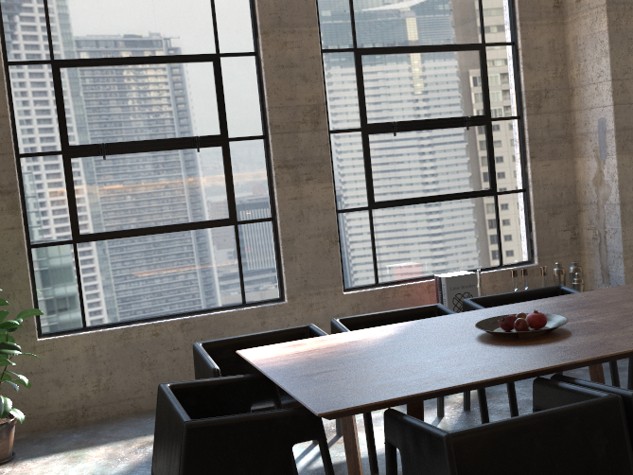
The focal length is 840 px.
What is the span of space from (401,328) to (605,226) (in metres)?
3.29

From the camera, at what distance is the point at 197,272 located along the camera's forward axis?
6.28 metres

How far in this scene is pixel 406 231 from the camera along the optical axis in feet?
22.3

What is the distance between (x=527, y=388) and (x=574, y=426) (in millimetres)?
2915

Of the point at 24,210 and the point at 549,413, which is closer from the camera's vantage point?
the point at 549,413

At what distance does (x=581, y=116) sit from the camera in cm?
701

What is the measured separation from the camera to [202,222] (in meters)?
6.26

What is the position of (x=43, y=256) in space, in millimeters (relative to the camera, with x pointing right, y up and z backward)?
(-1889, -134, -5944)

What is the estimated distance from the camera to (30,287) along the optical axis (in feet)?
19.2

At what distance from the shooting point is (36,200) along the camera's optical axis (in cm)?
591

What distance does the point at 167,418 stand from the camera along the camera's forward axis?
3.48m

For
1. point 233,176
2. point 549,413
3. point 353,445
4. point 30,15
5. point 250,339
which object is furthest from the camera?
point 233,176

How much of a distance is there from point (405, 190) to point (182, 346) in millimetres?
2143

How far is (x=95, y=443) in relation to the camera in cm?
548

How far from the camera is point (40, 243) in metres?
5.92

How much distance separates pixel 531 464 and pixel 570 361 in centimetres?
69

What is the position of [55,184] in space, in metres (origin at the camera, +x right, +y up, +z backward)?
(-1.81, 0.37, -5.95)

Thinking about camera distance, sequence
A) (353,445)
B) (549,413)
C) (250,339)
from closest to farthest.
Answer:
(549,413), (353,445), (250,339)

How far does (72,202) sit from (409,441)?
12.4 feet

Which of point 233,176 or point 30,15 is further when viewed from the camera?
point 233,176

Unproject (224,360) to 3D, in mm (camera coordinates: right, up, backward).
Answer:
(-499, -669, -4632)

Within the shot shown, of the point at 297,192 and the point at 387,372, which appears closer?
the point at 387,372

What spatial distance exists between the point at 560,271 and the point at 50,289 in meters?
3.87
